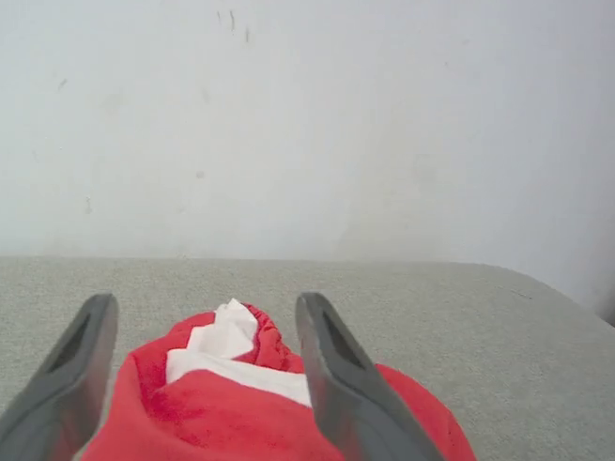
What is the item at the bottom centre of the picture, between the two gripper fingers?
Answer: It is a crumpled piece of fabric.
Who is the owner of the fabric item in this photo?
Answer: The photo cannot tell me that.
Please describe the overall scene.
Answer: A crumpled red and white fabric item rests on a grey surface, with two dark gripper fingers extending in from the bottom of the view. Behind the surface is a plain, pale wall with a few small marks.
What is the true 3D distance from the surface at x=551, y=363 to the point at x=207, y=439 (inches)? A rough figure will do. Reply in plain English.
Answer: Around 14in, point to point.
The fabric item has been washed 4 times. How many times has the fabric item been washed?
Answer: The fabric item has been washed 4 times.
